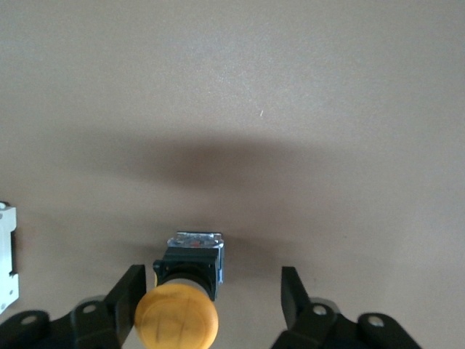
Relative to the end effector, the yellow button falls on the left.
